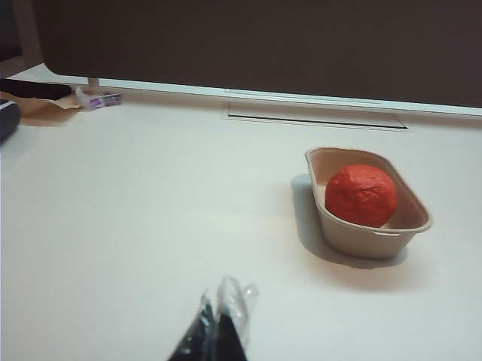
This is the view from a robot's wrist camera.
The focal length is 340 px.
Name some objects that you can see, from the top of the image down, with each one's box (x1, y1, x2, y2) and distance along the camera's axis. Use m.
- clear plastic wrapper: [75, 86, 123, 110], 0.667 m
- beige cardboard container: [306, 147, 432, 259], 0.369 m
- red ball: [325, 164, 397, 227], 0.348 m

